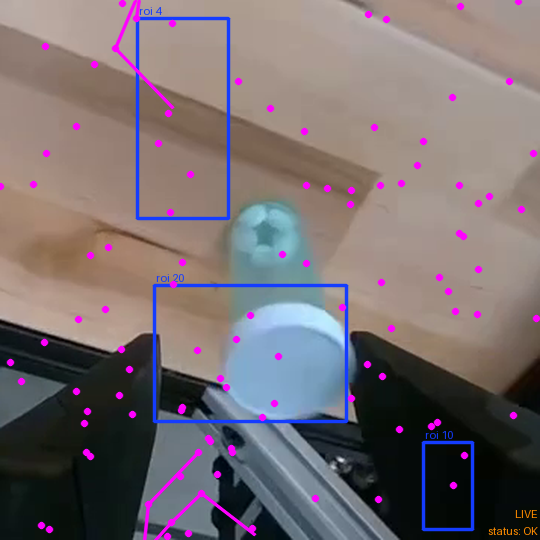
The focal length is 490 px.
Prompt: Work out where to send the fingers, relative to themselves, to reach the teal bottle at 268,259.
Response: 3 millimeters to the right / 13 millimeters up / 24 millimeters forward.

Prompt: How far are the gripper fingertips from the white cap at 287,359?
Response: 14 millimeters.

